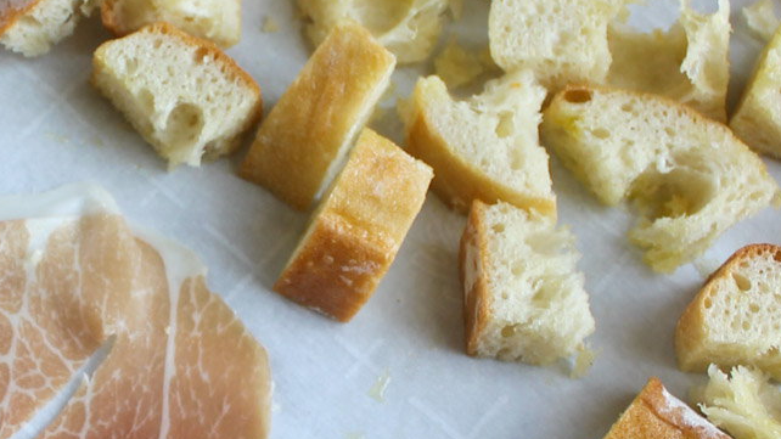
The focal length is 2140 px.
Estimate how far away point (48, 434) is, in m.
0.372
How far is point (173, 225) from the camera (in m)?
0.388
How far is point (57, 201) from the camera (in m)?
0.381
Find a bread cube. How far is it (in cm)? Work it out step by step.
Position in the image: (658, 167)
Edge pixels: (549, 106), (748, 215)
Size in pixels = √((748 − 549)² + (215 − 106)²) = 227 px
Actual size ≈ 4.1 cm
Depth = focal length × actual size ÷ size in pixels = 2140 × 4.1 ÷ 227 = 38.7 cm
